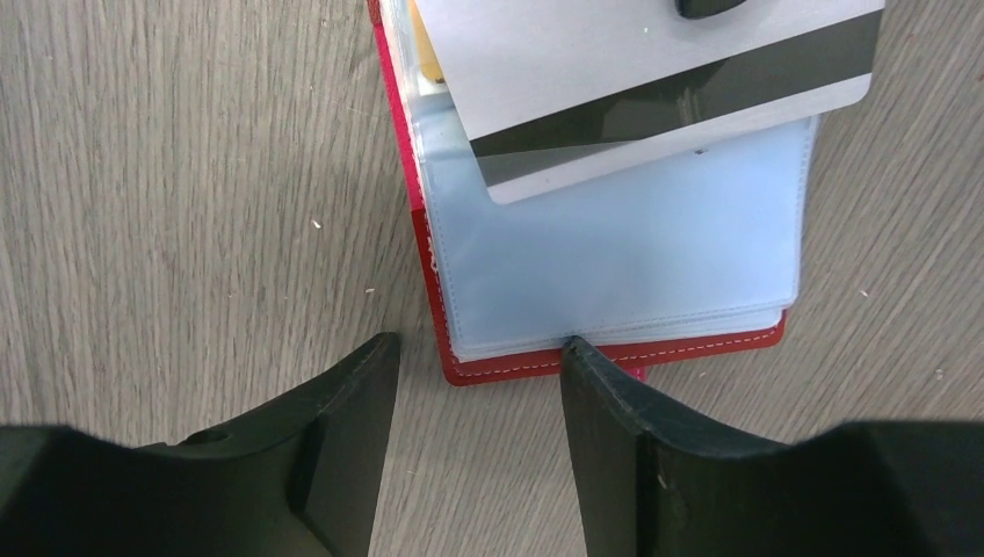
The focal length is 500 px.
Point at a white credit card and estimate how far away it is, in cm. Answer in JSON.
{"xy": [599, 86], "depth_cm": 10.7}
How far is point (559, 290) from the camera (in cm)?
13.2
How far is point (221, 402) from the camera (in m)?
0.158
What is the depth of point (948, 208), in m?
0.140
